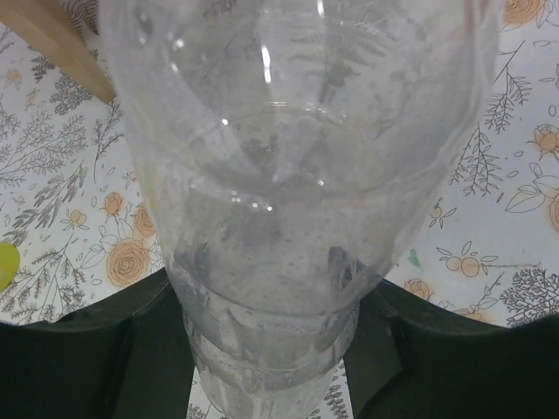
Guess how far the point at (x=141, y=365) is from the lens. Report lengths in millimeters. 74 mm.
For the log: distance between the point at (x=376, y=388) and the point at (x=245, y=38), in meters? 0.264 m.
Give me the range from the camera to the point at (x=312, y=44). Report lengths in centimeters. 26.8 cm.
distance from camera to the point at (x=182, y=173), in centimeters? 26.3 cm.
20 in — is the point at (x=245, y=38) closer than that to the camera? Yes.
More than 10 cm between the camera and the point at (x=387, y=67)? Yes.
